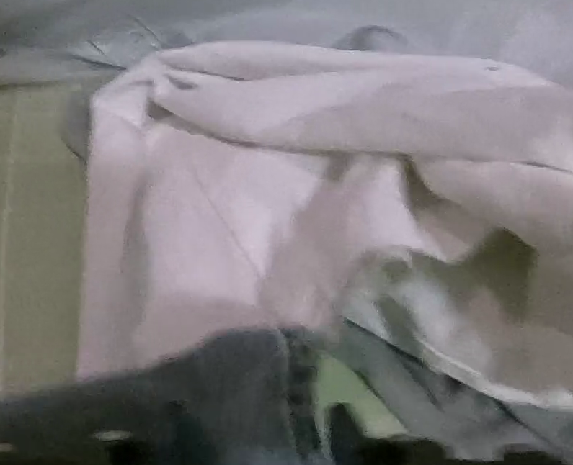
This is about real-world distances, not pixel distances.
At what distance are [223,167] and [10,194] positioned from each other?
11.1 centimetres

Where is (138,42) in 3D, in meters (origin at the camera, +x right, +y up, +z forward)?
(-0.096, 0.128, 0.330)

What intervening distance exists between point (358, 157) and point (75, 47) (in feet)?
0.73

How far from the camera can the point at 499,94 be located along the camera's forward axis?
0.539 feet

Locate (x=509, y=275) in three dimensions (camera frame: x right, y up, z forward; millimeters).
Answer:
(75, -13, 169)

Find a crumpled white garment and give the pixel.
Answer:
(366, 209)

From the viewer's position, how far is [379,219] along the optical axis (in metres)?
0.17

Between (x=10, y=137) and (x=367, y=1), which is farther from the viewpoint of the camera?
(x=367, y=1)

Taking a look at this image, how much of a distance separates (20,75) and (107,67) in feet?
0.19

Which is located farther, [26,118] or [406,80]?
[26,118]

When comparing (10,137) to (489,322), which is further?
(10,137)

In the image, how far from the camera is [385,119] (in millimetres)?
192

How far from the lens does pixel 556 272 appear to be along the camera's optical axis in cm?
15.2

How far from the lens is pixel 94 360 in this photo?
180 mm

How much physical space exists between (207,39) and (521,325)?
27.3cm

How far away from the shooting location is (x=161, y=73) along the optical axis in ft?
0.89

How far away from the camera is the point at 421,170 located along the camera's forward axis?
17.6 centimetres

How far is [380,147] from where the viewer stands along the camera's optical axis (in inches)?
7.46
